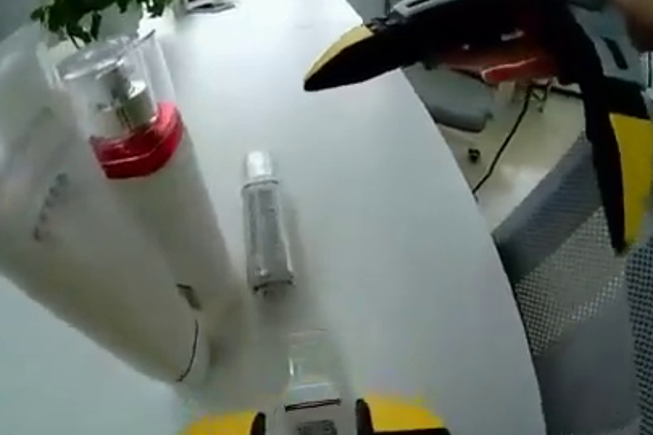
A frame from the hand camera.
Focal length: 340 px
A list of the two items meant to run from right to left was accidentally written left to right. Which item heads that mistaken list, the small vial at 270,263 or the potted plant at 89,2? The potted plant.
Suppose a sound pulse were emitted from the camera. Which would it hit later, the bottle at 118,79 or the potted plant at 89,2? The potted plant.
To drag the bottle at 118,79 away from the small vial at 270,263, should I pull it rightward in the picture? No.
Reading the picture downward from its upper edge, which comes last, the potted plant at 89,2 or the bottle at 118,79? The bottle.
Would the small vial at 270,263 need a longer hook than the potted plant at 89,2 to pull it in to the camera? No.
